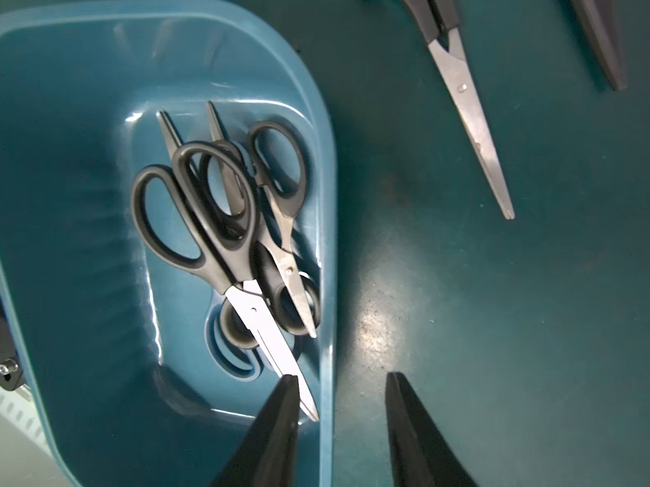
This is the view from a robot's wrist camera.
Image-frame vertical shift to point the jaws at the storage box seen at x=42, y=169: Up
